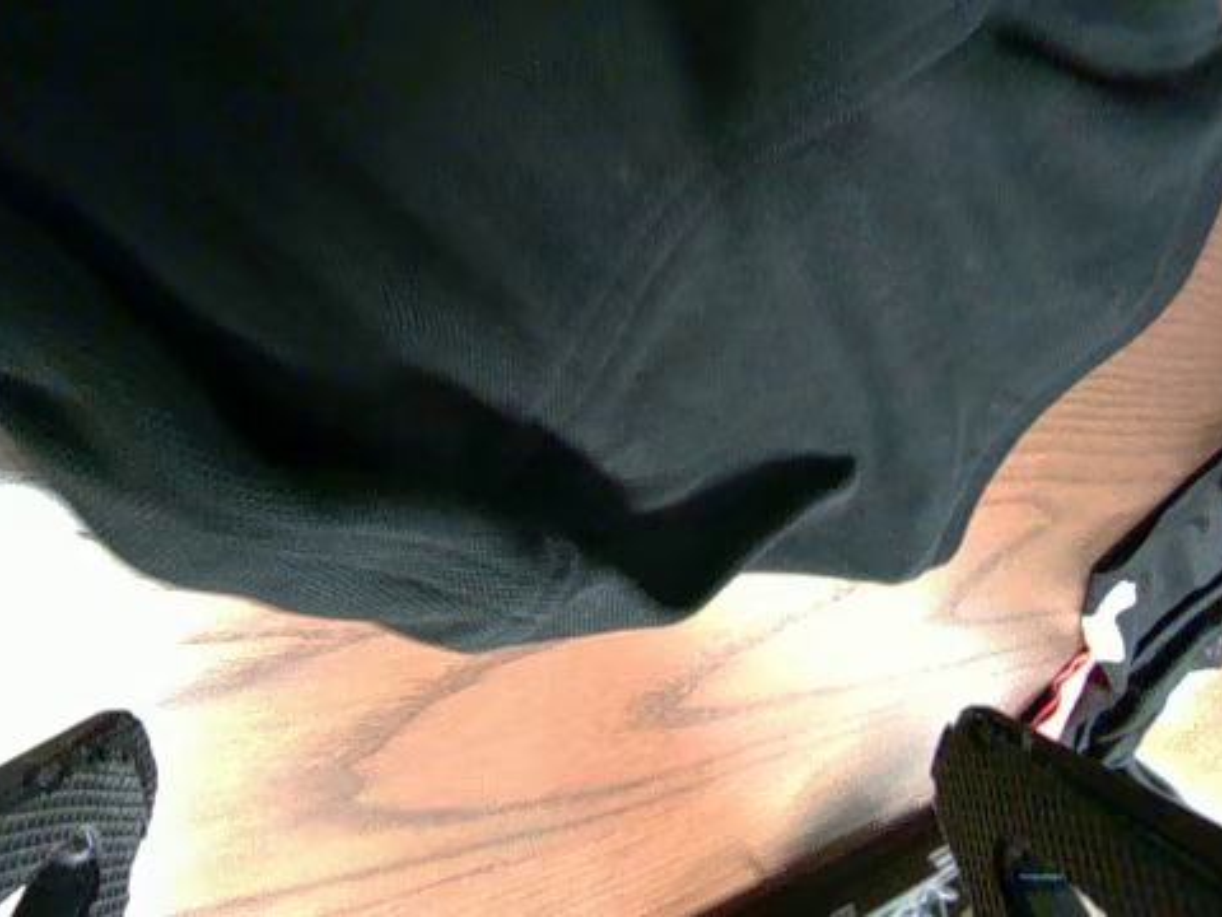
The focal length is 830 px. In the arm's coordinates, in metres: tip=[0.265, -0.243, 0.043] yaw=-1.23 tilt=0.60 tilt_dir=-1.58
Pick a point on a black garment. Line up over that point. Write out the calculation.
Black garment: at (487, 317)
Where the gripper would land: (391, 540)
Gap right in the picture ≈ 0.022 m
Gap up in the picture ≈ 0.027 m
Picture right, in the arm's axes = (cos(yaw), sin(yaw)) = (cos(-1.23), sin(-1.23)) = (0.334, -0.942)
Picture up, in the arm's axes = (-sin(yaw), cos(yaw)) = (0.942, 0.334)
Move = gap right * picture right + gap up * picture up = 0.022 * (0.334, -0.942) + 0.027 * (0.942, 0.334) = (0.033, -0.012) m
Goal = tip + move = (0.265, -0.243) + (0.033, -0.012) = (0.298, -0.255) m
Length of the move = sqrt(0.033^2 + (-0.012)^2) = 0.035 m
Lined up before moving (within 0.02 m)? 0.035 >= 0.02, so no
